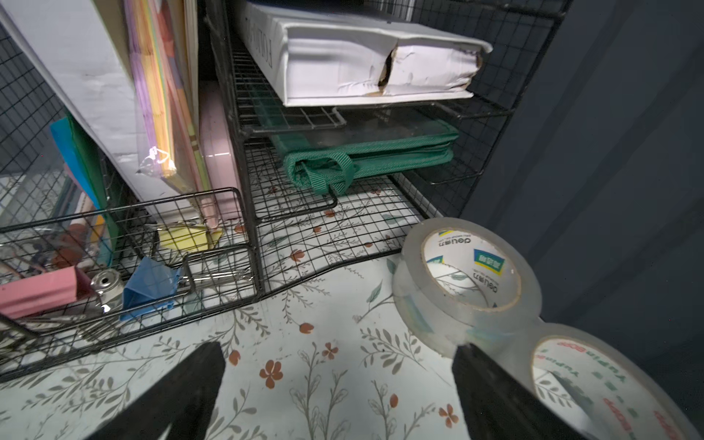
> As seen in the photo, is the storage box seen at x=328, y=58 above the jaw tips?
Yes.
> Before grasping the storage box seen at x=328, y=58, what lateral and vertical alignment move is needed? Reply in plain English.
0.4 inches to the left and 4.0 inches up should do it.
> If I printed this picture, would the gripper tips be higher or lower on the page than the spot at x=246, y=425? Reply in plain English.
The gripper tips are higher in the picture.
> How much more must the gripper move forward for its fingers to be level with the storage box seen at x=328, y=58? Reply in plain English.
Looks like 4.7 inches.
